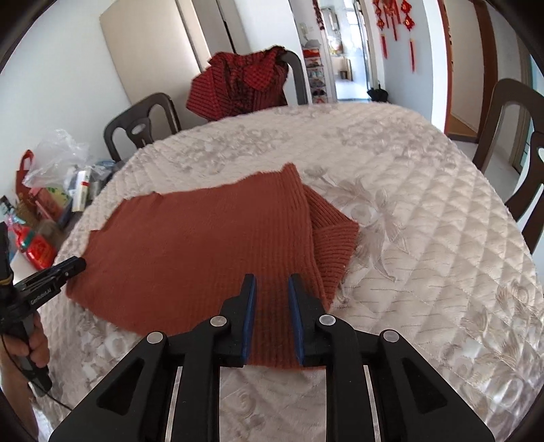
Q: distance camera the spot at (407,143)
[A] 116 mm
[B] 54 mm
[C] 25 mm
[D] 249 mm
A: [D] 249 mm
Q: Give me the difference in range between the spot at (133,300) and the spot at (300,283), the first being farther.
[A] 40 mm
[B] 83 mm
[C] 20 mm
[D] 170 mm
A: [A] 40 mm
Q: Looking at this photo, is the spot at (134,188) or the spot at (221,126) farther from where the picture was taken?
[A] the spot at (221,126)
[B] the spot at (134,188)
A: [A] the spot at (221,126)
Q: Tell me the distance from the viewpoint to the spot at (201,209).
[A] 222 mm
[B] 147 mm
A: [A] 222 mm
